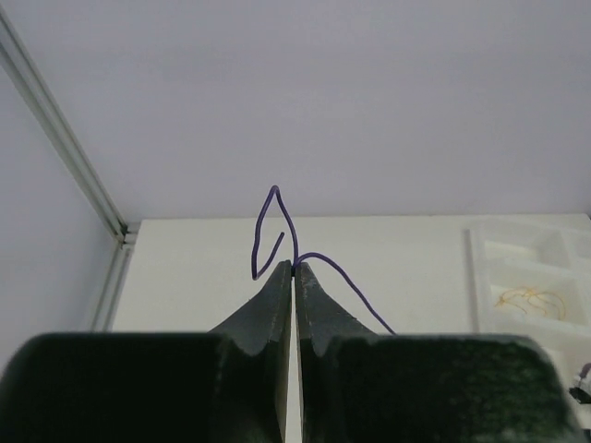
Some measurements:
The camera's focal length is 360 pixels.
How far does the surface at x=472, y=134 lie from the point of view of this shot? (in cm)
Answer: 69.6 cm
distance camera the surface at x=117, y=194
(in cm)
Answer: 79.1 cm
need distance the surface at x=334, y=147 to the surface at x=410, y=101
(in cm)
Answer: 16.0 cm
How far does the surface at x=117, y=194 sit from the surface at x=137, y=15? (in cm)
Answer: 40.0 cm
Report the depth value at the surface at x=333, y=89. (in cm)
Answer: 61.2 cm
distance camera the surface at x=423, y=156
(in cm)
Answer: 73.6 cm
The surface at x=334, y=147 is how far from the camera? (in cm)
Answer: 71.0 cm
